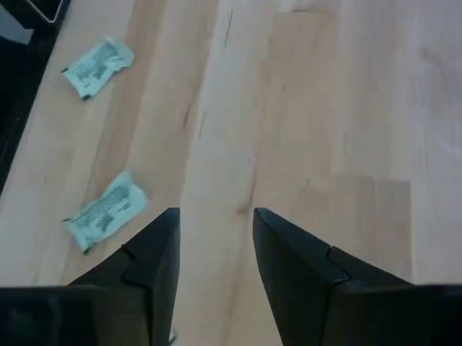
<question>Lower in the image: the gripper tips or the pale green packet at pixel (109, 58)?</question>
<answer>the gripper tips</answer>
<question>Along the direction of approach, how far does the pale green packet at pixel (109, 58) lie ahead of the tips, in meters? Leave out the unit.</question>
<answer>0.166</answer>
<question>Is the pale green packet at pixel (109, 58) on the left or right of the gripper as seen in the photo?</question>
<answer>left</answer>
